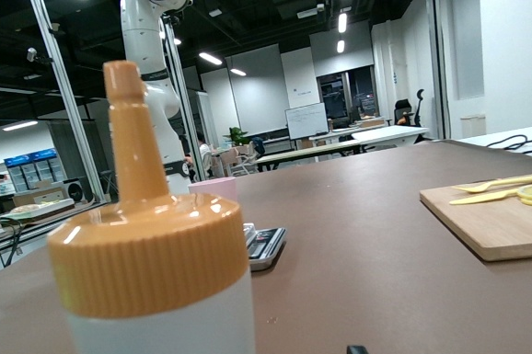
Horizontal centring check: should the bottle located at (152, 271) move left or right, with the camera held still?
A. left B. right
B
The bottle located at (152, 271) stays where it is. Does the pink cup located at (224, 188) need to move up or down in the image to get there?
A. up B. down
B
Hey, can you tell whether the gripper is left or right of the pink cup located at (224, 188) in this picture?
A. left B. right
B
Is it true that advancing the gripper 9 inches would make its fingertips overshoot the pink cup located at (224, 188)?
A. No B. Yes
A
